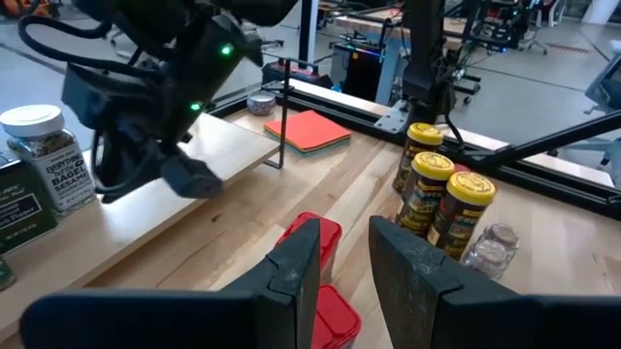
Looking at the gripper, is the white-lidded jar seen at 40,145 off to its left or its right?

Looks like left.

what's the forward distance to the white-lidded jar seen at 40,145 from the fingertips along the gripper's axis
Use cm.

18.9 cm.

